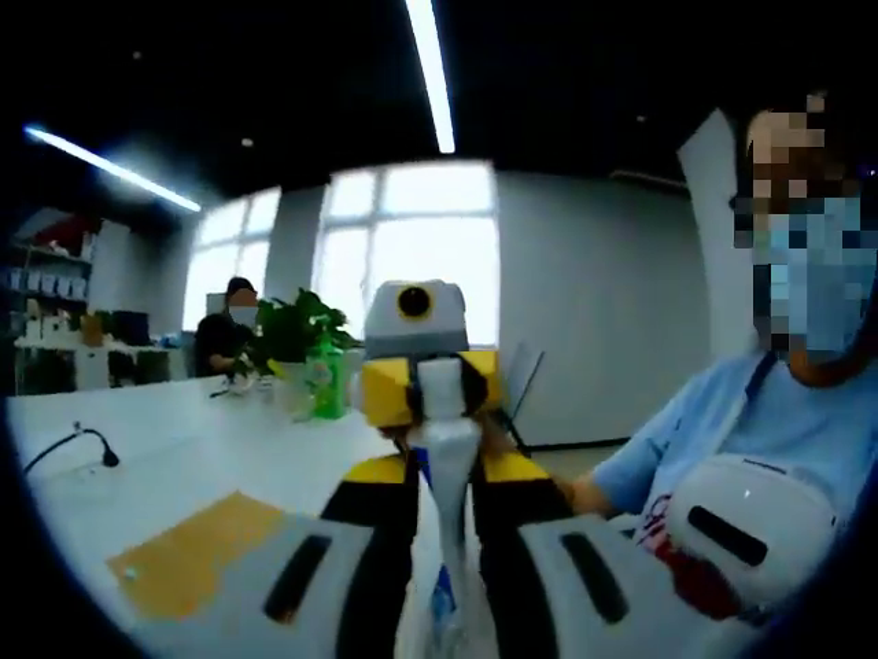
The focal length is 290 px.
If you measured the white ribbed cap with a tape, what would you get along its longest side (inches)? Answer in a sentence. The true length of the white ribbed cap, not its pixel size, is 0.8 inches.
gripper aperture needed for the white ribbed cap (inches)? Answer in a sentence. Measured across, the white ribbed cap comes to 0.5 inches.
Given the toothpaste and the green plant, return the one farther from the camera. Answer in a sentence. Between the toothpaste and the green plant, the object deeper in the scene is the green plant.
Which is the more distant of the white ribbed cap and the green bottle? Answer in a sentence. Of the white ribbed cap and the green bottle, the one sitting further away is the green bottle.
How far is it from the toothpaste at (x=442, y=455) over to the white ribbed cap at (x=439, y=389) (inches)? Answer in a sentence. distance from the toothpaste to the white ribbed cap is roughly 1.0 inches
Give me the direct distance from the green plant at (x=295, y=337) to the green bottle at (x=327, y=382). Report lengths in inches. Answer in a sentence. The segment joining the green plant and the green bottle has a length of 9.5 inches.
